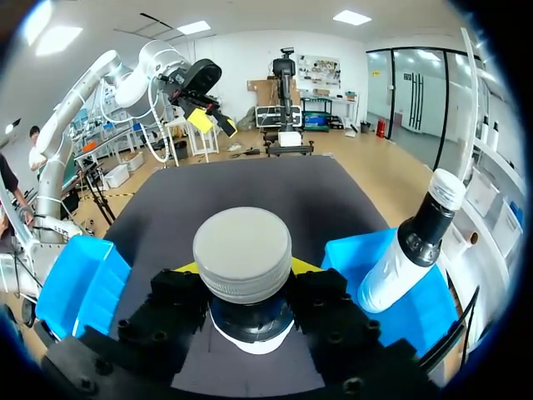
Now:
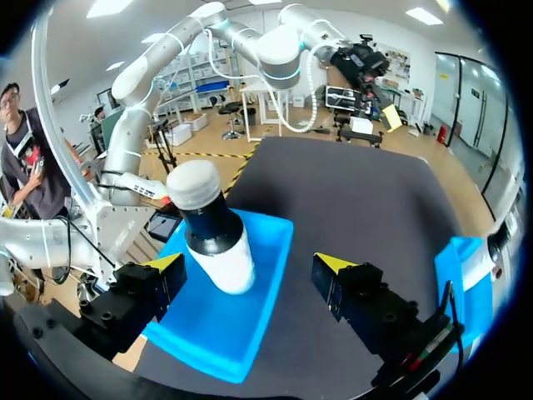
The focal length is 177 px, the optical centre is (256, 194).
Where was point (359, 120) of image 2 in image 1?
[286, 134]
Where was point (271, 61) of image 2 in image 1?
[126, 104]
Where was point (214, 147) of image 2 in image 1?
hidden
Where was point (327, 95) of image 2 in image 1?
[257, 116]
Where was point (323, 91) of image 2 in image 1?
[253, 112]
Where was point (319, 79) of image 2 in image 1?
[250, 102]
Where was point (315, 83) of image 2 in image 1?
[245, 106]
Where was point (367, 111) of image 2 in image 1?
[297, 123]
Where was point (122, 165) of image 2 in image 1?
[46, 209]
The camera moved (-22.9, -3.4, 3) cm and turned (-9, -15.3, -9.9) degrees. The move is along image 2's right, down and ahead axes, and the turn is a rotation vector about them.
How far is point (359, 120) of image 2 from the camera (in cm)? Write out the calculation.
In image 1: (286, 134)
Lens distortion: too large to triangulate
Depth by eye ≈ 191.1 cm
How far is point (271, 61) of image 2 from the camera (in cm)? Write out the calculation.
In image 1: (126, 104)
Lens distortion: too large to triangulate
Depth by eye ≈ 30.2 cm
